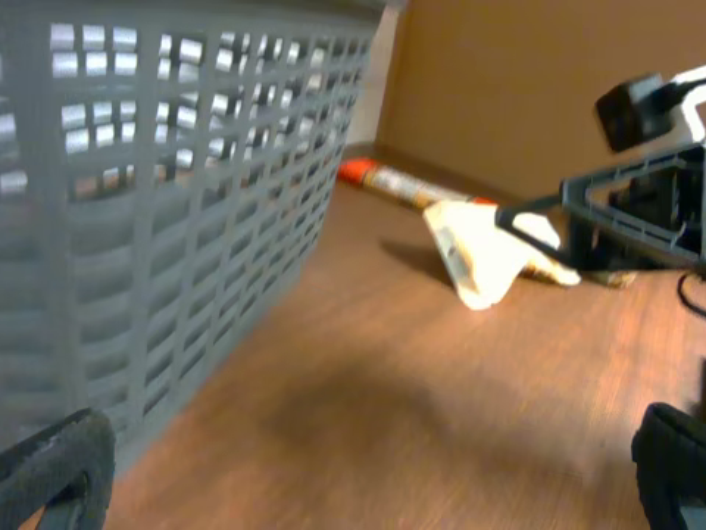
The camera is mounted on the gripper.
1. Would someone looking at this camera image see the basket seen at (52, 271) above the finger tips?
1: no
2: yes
2
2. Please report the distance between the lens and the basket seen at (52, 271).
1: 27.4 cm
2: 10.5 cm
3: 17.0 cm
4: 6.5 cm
3
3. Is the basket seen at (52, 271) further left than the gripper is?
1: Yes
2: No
1
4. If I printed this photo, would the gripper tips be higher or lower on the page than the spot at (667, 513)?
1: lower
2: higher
2
